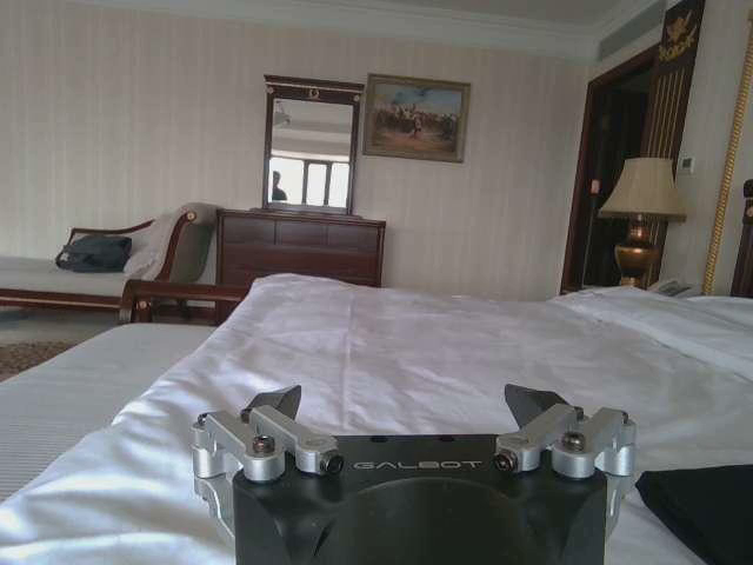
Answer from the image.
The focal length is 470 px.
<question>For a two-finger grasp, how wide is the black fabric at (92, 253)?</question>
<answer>About 0.27 m</answer>
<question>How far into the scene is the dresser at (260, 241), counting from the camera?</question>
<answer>About 3.20 m</answer>
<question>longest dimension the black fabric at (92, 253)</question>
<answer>About 0.48 m</answer>
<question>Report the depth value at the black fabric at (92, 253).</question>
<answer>About 3.04 m</answer>
